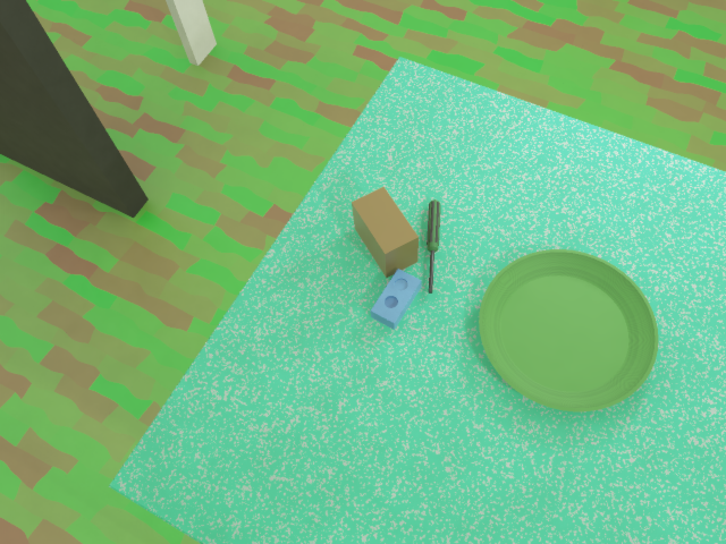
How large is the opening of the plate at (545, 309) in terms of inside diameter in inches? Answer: 8 in.
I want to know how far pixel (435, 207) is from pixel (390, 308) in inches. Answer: 6 in.
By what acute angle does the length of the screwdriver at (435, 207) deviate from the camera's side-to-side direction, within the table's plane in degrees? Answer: 85 deg.
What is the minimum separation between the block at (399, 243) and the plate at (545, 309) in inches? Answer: 4 in.
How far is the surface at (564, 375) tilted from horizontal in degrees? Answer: 0 deg.
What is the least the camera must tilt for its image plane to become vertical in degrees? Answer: 63 deg.
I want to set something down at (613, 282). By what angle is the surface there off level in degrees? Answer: 35 deg.
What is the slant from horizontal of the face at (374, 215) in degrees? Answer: 0 deg.
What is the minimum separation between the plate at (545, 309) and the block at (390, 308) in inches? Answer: 3 in.
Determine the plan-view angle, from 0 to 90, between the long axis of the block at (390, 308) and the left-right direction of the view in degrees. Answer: 58 deg.
